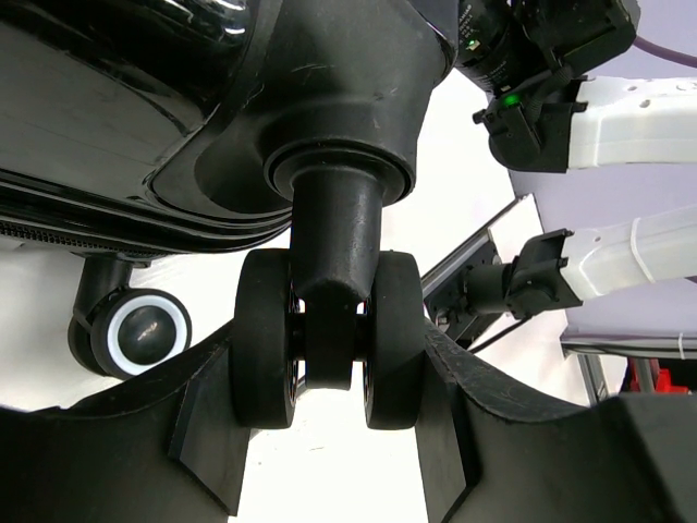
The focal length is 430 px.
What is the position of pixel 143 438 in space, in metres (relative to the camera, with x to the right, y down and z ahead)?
(-0.031, 0.026, 0.063)

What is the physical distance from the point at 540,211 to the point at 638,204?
0.150m

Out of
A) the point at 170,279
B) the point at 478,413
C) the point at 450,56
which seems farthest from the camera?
the point at 170,279

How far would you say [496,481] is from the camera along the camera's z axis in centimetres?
6.2

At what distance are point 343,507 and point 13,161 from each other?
0.386 meters

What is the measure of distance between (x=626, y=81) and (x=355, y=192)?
328 mm

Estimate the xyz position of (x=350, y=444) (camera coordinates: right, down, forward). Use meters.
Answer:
(-0.001, 0.168, 0.405)

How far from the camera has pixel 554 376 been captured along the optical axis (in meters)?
0.764

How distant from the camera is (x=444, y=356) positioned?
9.8 cm

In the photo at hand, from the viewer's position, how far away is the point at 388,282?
117mm

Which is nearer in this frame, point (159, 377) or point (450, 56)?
point (159, 377)

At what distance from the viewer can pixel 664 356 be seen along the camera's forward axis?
0.651 metres

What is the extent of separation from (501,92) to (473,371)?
31.8cm

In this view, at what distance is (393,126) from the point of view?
0.106m

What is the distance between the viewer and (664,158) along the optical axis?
1.049 ft

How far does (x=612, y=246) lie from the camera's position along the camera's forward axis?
16.19 inches

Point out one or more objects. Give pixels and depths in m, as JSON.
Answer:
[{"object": "twin caster wheel", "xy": [267, 338], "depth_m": 0.109}]

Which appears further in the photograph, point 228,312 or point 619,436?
point 228,312
